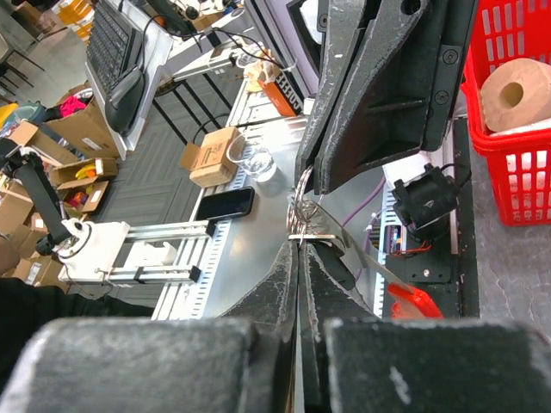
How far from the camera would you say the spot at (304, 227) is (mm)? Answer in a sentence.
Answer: The spot at (304, 227) appears at a camera distance of 142 mm.
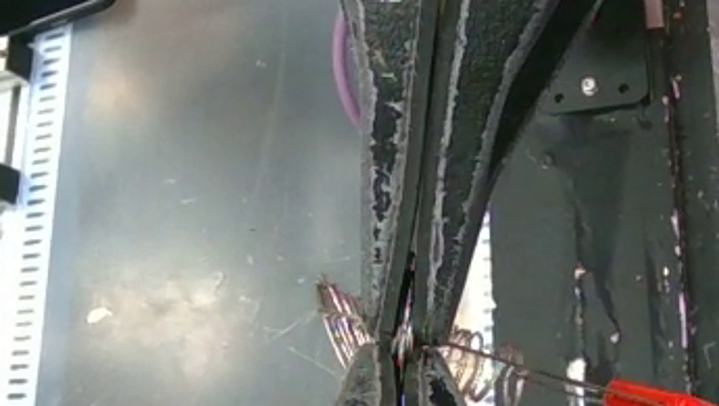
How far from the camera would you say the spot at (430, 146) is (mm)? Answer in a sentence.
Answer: The spot at (430, 146) appears at a camera distance of 119 mm.
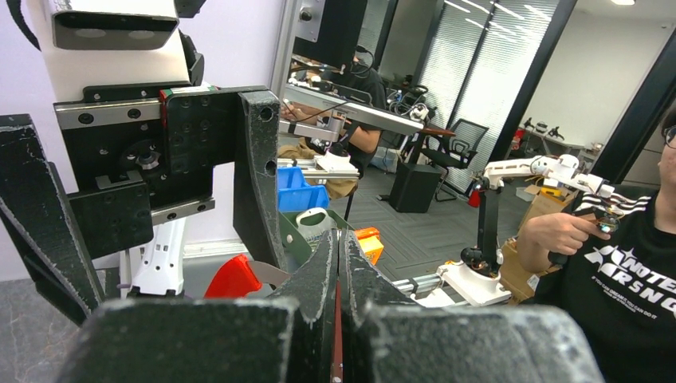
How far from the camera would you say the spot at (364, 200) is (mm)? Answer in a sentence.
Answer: The spot at (364, 200) appears at a camera distance of 3386 mm.
